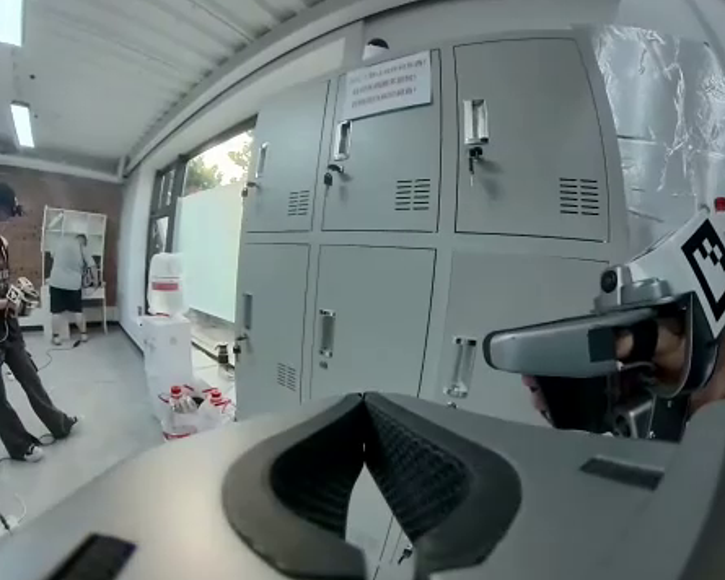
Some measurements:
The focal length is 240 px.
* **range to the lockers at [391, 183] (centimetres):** 46
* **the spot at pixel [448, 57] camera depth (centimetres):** 38
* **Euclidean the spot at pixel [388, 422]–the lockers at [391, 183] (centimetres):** 46
